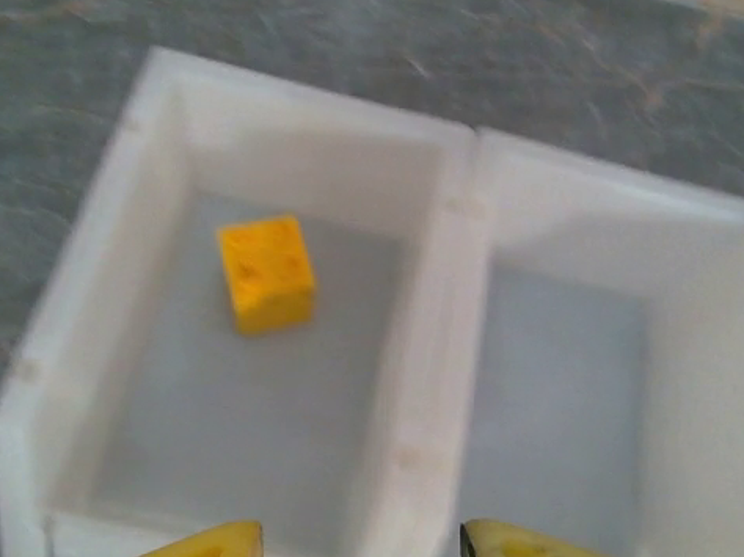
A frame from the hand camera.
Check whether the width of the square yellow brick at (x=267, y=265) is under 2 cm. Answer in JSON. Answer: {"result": false}
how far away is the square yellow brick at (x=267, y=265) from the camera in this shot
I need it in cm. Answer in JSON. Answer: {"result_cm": 23.6}
